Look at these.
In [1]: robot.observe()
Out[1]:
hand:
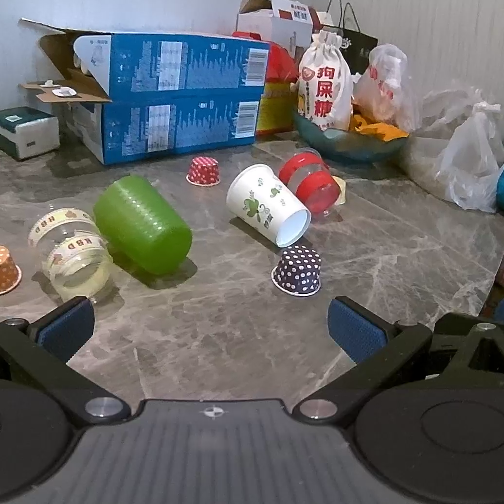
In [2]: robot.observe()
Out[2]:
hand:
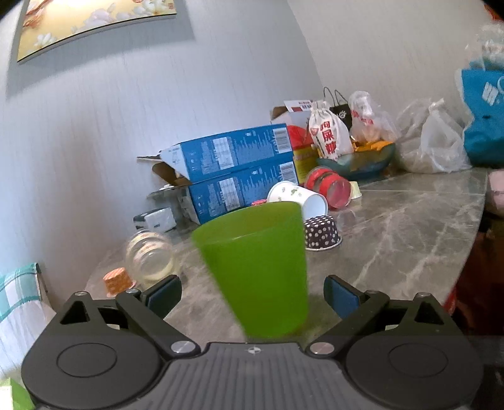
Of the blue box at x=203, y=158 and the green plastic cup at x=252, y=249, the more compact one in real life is the green plastic cup.
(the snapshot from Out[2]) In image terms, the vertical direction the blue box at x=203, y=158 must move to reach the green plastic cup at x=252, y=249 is down.
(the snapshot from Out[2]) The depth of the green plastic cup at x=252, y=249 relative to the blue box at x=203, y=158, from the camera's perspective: closer.
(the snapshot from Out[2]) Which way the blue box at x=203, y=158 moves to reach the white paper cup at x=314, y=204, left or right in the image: right.
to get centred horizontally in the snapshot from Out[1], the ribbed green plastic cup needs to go right.
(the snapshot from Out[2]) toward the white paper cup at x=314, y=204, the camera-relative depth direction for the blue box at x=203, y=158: closer
